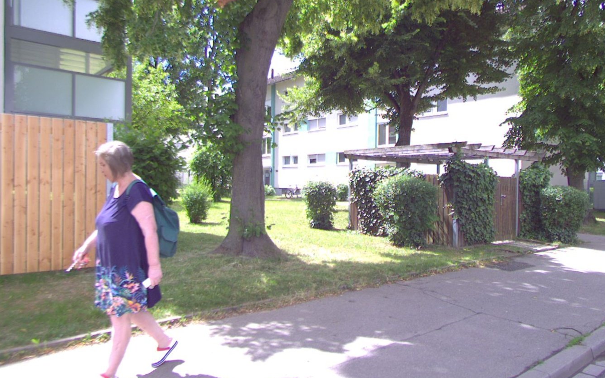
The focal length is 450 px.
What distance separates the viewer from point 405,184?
9.76 metres

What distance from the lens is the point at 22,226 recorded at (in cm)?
567

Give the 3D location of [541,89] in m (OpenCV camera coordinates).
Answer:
(9.70, -3.90, 18.06)

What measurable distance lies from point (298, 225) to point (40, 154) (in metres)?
8.71

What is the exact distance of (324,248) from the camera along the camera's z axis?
9104 millimetres

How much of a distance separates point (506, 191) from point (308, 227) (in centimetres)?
542

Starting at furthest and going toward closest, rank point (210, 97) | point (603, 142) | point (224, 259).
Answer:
point (603, 142)
point (210, 97)
point (224, 259)

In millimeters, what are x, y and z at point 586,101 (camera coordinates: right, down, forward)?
(9985, -2962, 15613)

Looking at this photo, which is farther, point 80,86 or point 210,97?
point 80,86

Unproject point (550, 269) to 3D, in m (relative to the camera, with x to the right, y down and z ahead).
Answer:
(4.40, 1.37, 7.88)

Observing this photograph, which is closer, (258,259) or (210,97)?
(258,259)

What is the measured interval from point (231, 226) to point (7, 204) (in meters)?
3.05

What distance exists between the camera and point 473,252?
9.40 m

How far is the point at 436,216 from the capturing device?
9.88 m

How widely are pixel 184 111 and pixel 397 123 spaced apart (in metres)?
15.2

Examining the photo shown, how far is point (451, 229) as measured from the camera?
33.9ft

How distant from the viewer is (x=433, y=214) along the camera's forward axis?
9.92m

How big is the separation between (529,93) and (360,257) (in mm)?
14398

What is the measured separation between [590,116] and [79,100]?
1531 centimetres

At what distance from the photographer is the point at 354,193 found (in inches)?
494

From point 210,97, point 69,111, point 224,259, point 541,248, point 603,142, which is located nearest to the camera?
point 224,259

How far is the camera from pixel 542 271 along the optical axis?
7.61m

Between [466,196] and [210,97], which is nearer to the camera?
[210,97]
